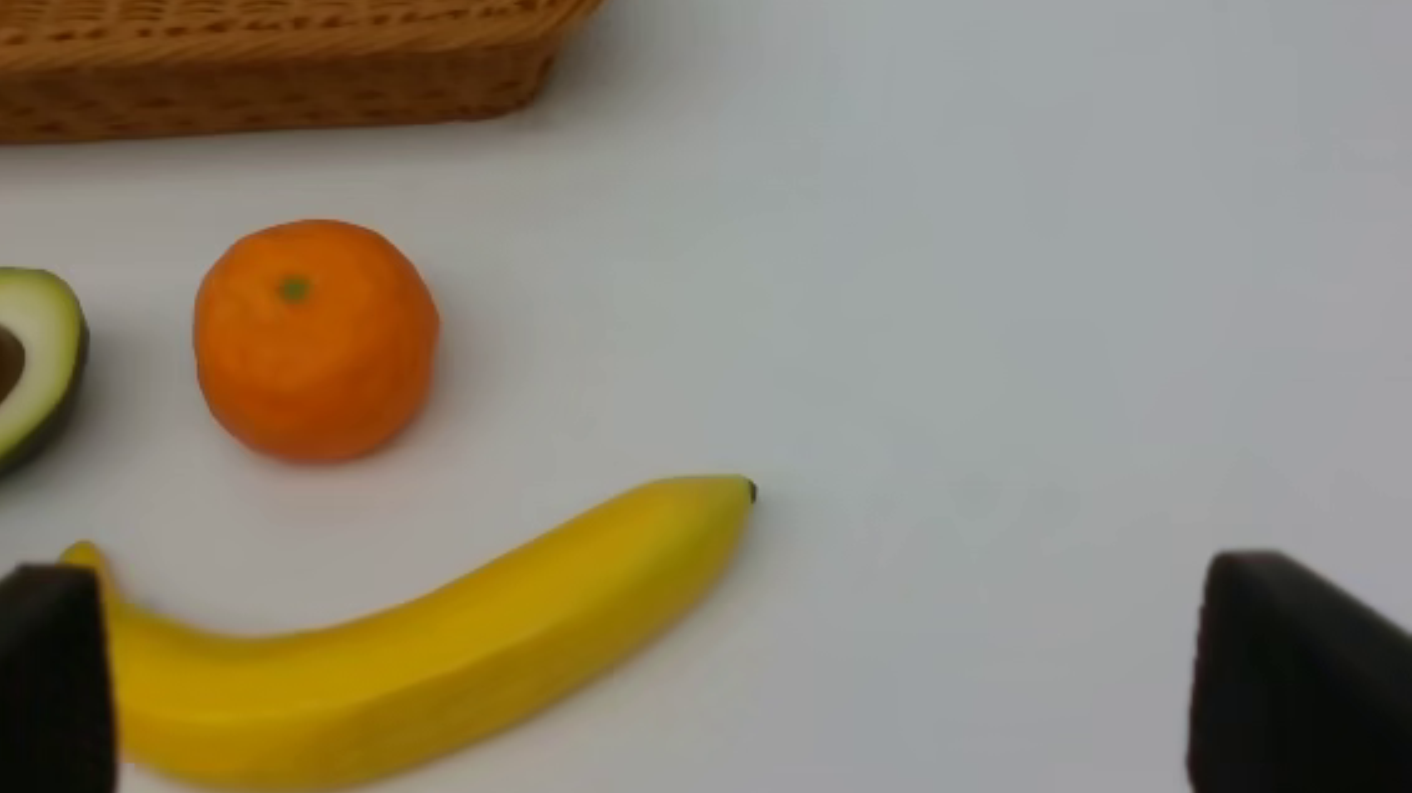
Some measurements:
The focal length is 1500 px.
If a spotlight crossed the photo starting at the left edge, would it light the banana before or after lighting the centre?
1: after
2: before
2
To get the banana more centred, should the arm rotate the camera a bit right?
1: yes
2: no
2
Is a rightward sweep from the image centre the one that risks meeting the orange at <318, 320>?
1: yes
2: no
2
